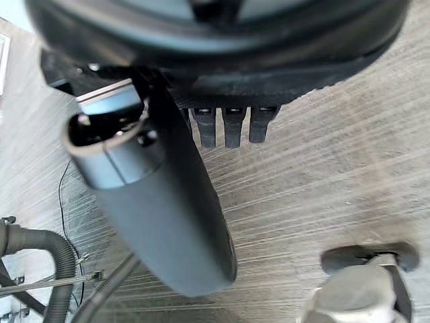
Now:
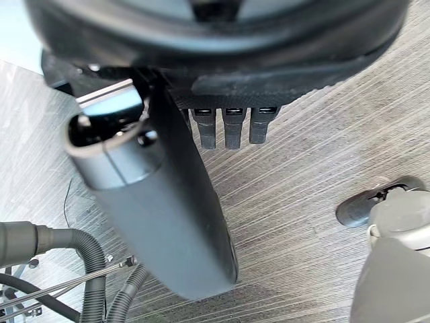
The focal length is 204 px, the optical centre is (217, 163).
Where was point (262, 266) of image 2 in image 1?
[237, 292]
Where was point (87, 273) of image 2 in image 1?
[56, 279]
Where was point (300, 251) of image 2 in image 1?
[278, 287]
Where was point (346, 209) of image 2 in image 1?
[332, 258]
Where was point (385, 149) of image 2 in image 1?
[384, 204]
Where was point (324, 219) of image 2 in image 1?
[308, 261]
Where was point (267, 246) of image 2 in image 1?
[246, 274]
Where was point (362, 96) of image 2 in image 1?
[369, 142]
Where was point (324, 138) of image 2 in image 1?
[322, 177]
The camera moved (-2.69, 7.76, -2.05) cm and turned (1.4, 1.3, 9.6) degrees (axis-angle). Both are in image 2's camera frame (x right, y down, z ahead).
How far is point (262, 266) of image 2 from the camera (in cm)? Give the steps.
Same point in image 1: (237, 292)
Lens distortion: small
Corrected for the turn = (237, 292) rotated by (-1.4, -1.3, -9.6) degrees = (255, 294)
Shift in y = 294 - 266 = 28 px
Pixels from centre = 294 - 163 = 131 px
Depth = (focal length * move down - pixels from centre * move ahead) / shift = (204 * 7.76 - 131 * (-2.05)) / 28 = (1583.04 - (-268.55)) / 28 = 1851.59 / 28 = 66.1 cm
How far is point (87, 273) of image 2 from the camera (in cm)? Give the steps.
Same point in image 1: (56, 279)
Lens distortion: small
Corrected for the turn = (56, 279) rotated by (-1.4, -1.3, -9.6) degrees = (69, 314)
Shift in y = 314 - 273 = 41 px
Pixels from centre = 314 - 163 = 151 px
Depth = (focal length * move down - pixels from centre * move ahead) / shift = (204 * 7.76 - 151 * (-2.05)) / 41 = (1583.04 - (-309.55)) / 41 = 1892.59 / 41 = 46.2 cm
